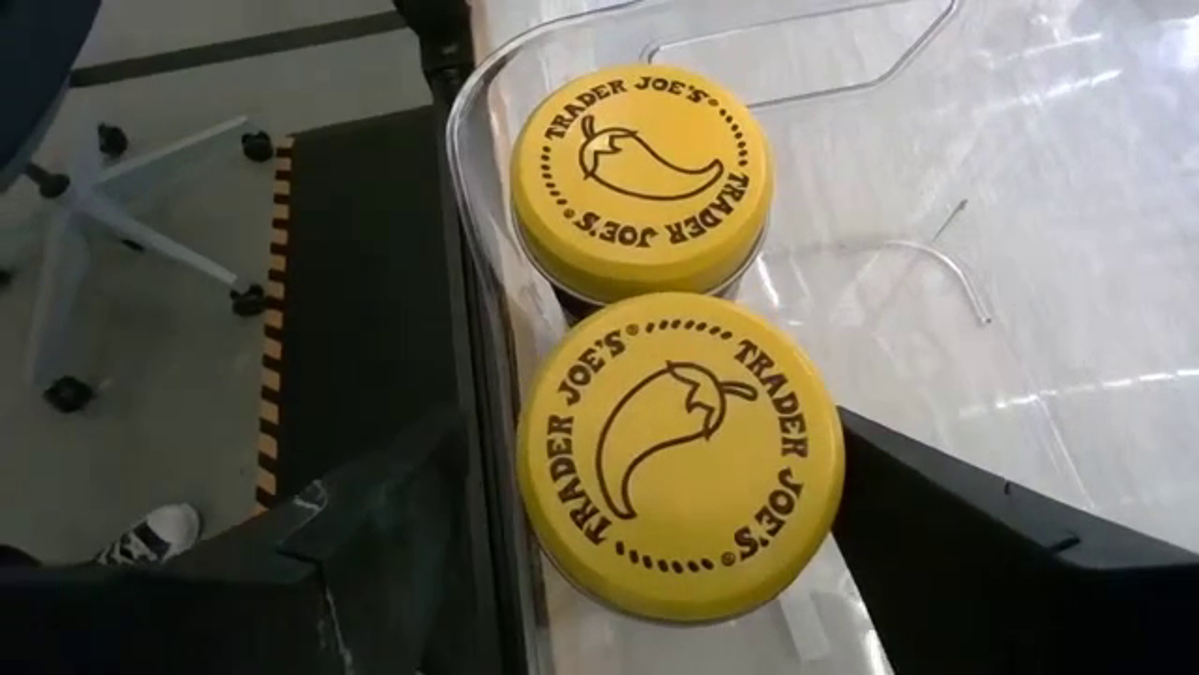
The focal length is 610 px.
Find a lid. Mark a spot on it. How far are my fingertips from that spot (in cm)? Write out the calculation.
Where the fingertips would meet: at (653, 439), depth: about 10.9 cm
Lid: at (680, 462), depth: about 8.1 cm
Forward = object depth - fingertip depth = 8.1 - 10.9 = -2.8 cm
Right of the fingertips: about 0.1 cm
Down from the fingertips: about -0.2 cm
Straight-line distance = sqrt(forward^2 + right^2 + down^2) = sqrt((-2.8)^2 + 0.1^2 + (-0.2)^2) = 2.8 cm
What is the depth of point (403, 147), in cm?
132.5
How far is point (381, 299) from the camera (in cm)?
117.5
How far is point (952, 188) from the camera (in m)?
0.237
